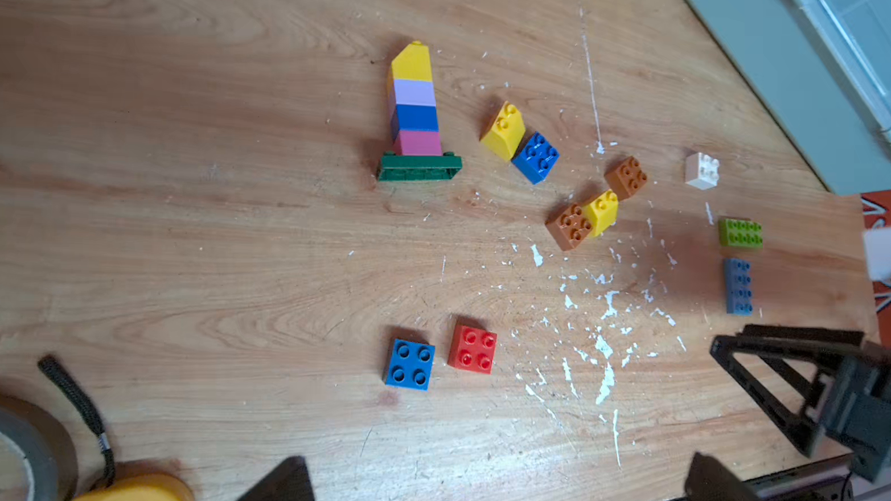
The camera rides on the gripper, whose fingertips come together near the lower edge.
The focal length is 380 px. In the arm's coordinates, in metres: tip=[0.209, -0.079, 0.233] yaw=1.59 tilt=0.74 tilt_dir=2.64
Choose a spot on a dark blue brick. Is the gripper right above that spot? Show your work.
Dark blue brick: pixel (411, 357)
Where the gripper would land: (375, 371)
Offset right in the picture: about 0.023 m
Offset up in the picture: about 0.011 m
Picture right, in the arm's axes = (cos(yaw), sin(yaw)) = (cos(1.59), sin(1.59)) = (-0.019, 1.000)
Picture up, in the arm's axes = (-sin(yaw), cos(yaw)) = (-1.000, -0.019)
Move = offset right * picture right + offset up * picture up = 0.023 * (-0.019, 1.000) + 0.011 * (-1.000, -0.019) = (-0.011, 0.023) m
Goal = tip + move = (0.209, -0.079) + (-0.011, 0.023) = (0.198, -0.056) m
Distance to move = sqrt((-0.011)^2 + 0.023^2) = 0.025 m
Lined up (within 0.02 m)? 0.025 >= 0.02, so no
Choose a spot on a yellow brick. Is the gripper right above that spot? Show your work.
Yellow brick: pixel (503, 138)
Where the gripper would land: (375, 371)
Offset right in the picture: about 0.097 m
Offset up in the picture: about 0.184 m
Picture right, in the arm's axes = (cos(yaw), sin(yaw)) = (cos(1.59), sin(1.59)) = (-0.019, 1.000)
Picture up, in the arm's axes = (-sin(yaw), cos(yaw)) = (-1.000, -0.019)
Move = offset right * picture right + offset up * picture up = 0.097 * (-0.019, 1.000) + 0.184 * (-1.000, -0.019) = (-0.186, 0.094) m
Goal = tip + move = (0.209, -0.079) + (-0.186, 0.094) = (0.023, 0.015) m
Distance to move = sqrt((-0.186)^2 + 0.094^2) = 0.208 m
Lined up (within 0.02 m)? 0.208 >= 0.02, so no
